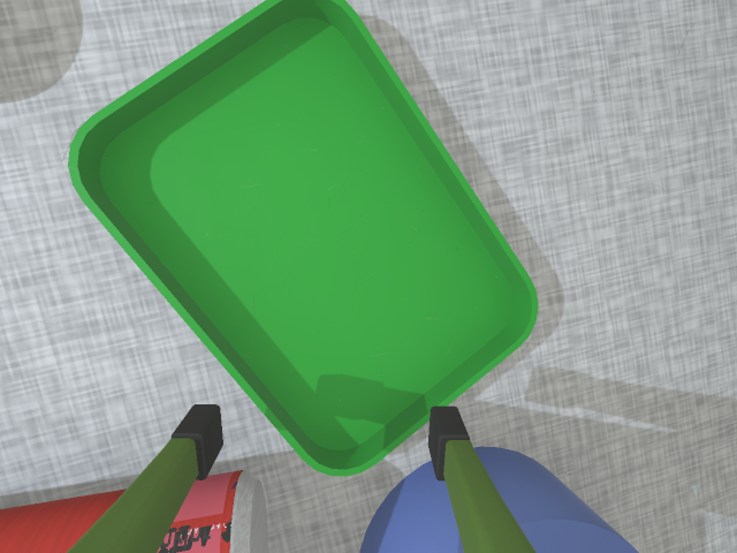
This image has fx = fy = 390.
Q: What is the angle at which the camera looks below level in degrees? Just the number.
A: 79
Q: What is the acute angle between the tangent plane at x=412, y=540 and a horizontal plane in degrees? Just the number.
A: 90
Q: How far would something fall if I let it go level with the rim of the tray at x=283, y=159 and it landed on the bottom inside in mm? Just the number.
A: 14
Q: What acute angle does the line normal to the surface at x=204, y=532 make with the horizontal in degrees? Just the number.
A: 37
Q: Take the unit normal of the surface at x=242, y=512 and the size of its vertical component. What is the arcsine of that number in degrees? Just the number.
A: 17
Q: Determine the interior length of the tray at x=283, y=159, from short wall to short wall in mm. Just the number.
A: 150
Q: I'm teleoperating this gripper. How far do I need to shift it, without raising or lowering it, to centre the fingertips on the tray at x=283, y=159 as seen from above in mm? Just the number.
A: 57
